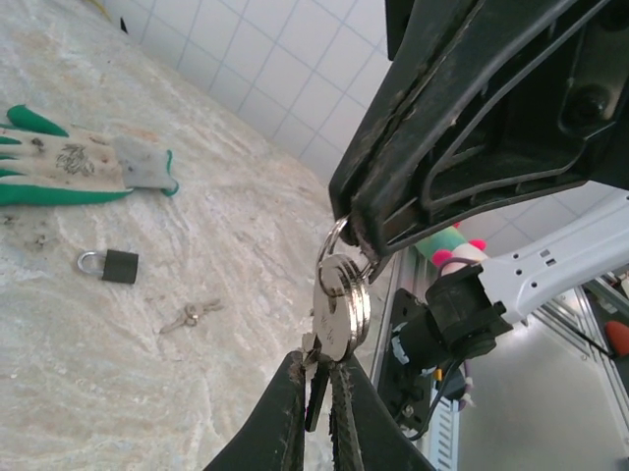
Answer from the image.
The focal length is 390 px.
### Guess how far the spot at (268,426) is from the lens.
About 2.4 in.

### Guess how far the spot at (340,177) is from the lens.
About 2.6 in.

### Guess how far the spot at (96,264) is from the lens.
About 14.1 in.

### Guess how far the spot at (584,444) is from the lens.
About 23.2 in.

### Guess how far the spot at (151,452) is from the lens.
About 11.4 in.

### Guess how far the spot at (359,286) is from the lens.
About 2.9 in.

